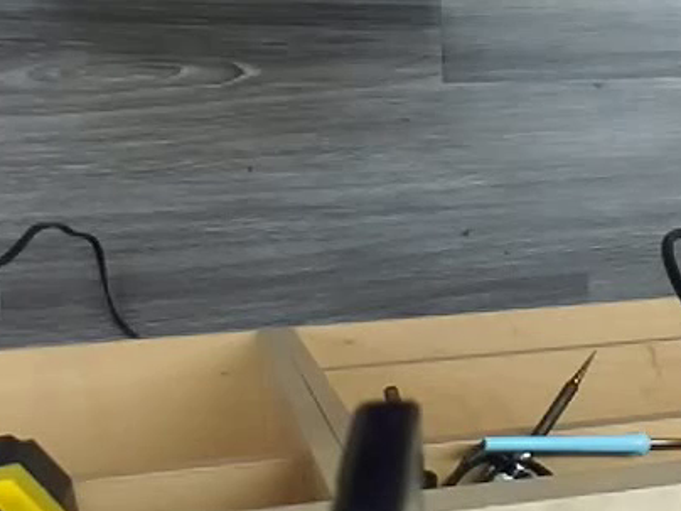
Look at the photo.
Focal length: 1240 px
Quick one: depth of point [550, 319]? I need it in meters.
About 1.380 meters
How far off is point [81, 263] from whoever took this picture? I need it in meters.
About 1.462 meters
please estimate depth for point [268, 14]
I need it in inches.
About 58.3 inches
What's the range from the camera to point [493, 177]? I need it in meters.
About 1.526 meters
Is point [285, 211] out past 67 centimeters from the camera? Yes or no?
Yes
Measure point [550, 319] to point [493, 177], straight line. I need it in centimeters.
About 22.7 centimeters
